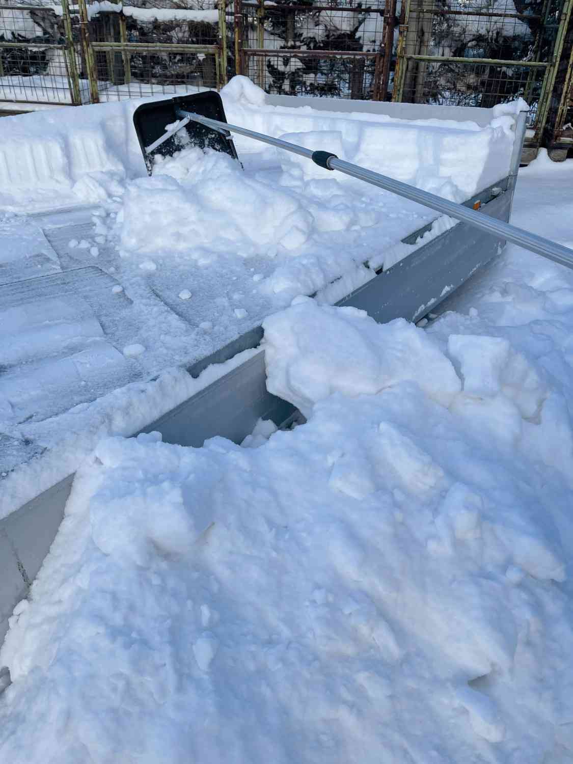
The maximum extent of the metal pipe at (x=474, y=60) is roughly 2.9 ft.
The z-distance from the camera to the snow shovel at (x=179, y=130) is 10.7 ft.
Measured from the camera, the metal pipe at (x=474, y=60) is 15.9 ft away.
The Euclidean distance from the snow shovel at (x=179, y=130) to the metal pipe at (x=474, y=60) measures 8.0 ft.
